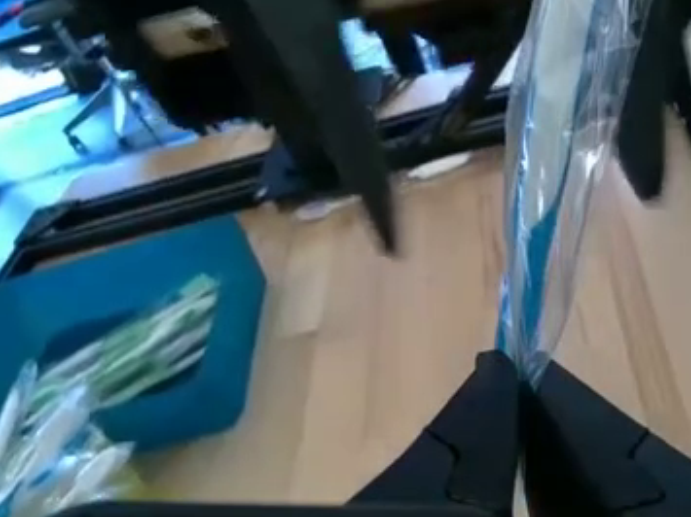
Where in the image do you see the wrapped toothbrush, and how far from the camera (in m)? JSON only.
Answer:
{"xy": [520, 360], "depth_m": 0.095}

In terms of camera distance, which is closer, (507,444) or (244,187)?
(507,444)

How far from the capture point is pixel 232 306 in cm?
52.0

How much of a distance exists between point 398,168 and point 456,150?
61 millimetres

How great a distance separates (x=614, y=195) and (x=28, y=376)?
0.46 meters

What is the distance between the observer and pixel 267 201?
2.273ft

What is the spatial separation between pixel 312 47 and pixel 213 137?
0.72 meters

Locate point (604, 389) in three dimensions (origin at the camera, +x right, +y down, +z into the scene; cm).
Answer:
(16.7, 8.5, 38.5)

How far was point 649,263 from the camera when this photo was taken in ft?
1.44

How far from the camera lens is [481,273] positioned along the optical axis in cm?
50.1

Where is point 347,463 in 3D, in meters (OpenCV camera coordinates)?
(0.002, 0.139, 0.428)

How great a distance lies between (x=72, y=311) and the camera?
2.157ft

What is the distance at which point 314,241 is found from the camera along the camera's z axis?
2.023 ft

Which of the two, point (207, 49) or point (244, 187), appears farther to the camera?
point (244, 187)

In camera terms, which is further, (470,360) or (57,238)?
(57,238)

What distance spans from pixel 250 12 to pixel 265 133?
648mm

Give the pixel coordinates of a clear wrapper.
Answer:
[549, 148]

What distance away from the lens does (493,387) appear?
86 millimetres

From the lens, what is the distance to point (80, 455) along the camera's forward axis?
16.51 inches
